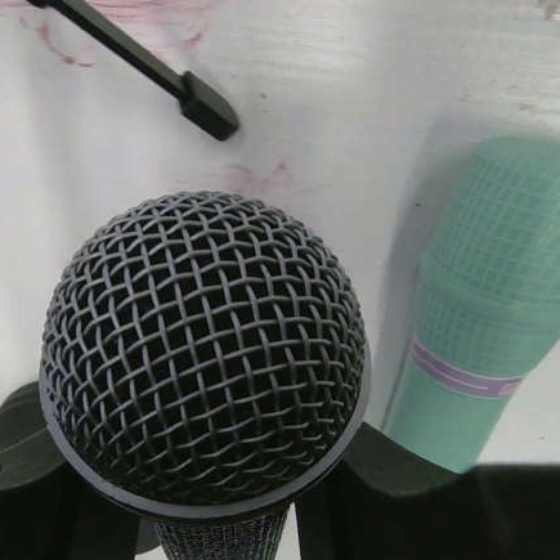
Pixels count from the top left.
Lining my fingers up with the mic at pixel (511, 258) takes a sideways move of 7.5 cm right.
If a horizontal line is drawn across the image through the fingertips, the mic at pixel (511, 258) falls above it.
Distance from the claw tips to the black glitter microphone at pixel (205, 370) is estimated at 8.0 cm.
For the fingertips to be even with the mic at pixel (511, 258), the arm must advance 1.2 cm.
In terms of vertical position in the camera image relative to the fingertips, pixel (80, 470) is further down.
